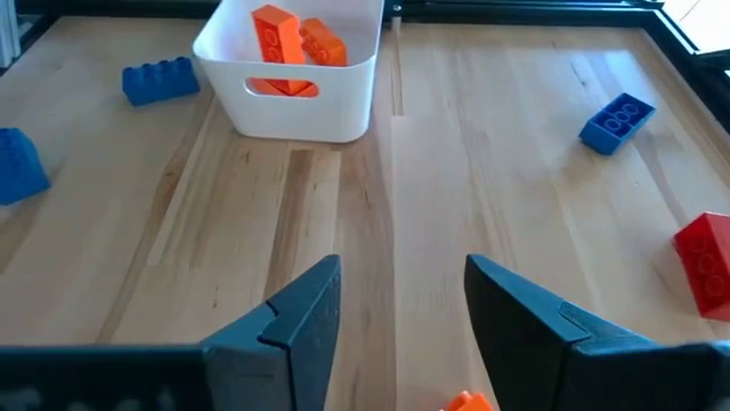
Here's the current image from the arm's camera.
Looking at the image, how far left or right of the fingertips is the red block seen at (x=703, y=239)?
A. left: 8.7 inches
B. right: 8.7 inches
-> B
Looking at the image, how far left or right of the fingertips is the blue brick seen at (x=24, y=180)?
A. right: 11.0 inches
B. left: 11.0 inches
-> B
Looking at the image, how far left or right of the fingertips is the blue block seen at (x=614, y=125)?
A. right: 8.2 inches
B. left: 8.2 inches
-> A
Looking at the image, how far left or right of the fingertips is the orange block seen at (x=325, y=47)?
A. left: 2.2 inches
B. right: 2.2 inches
-> A
Give me the depth of the orange block seen at (x=325, y=47).
A. 14.4 inches
B. 28.0 inches
-> A
vertical gripper-frame offset to the blue block seen at (x=614, y=125)?
-> Up: 0.3 inches
If I want the jaws centered on the orange block seen at (x=325, y=47) vertically in the wrist view, how far up or down do I go?
A. down: 3.0 inches
B. up: 3.0 inches
-> B
